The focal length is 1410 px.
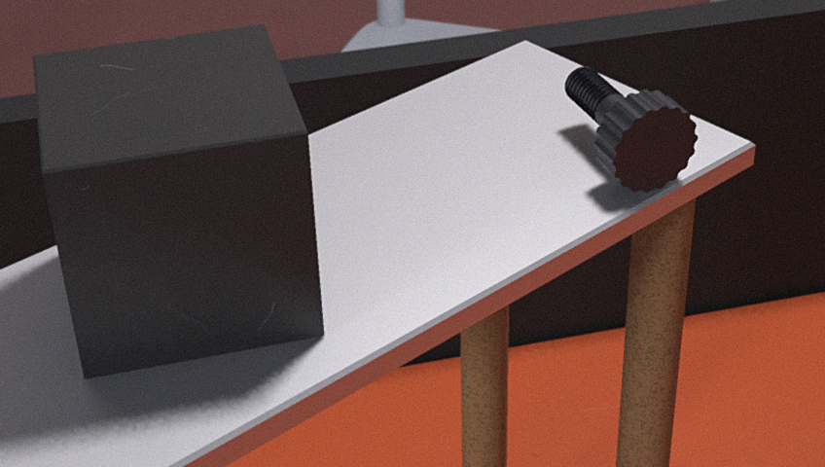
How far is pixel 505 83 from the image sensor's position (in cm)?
40.3

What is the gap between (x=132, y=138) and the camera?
0.278 meters

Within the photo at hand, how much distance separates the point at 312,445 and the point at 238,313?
0.933 feet

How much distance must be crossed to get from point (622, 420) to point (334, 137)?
119mm

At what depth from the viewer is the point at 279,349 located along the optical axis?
304 millimetres

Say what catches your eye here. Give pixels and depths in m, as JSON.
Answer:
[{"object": "cube", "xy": [179, 198], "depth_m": 0.279}]

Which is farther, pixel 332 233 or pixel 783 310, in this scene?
pixel 783 310

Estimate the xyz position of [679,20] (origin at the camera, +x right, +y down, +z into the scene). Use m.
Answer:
(0.107, -0.085, 0.565)

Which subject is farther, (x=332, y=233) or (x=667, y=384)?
(x=667, y=384)

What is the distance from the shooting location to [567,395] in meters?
0.595

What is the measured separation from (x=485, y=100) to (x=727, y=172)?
0.070 m

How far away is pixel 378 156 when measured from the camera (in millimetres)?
371

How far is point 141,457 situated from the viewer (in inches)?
10.91

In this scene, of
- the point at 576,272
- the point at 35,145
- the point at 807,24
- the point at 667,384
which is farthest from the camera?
the point at 576,272

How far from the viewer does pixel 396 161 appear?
368mm

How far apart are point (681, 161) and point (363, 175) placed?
0.265 ft

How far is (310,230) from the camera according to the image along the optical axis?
291mm

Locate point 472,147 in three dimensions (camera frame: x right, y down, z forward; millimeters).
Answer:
(16, -23, 373)
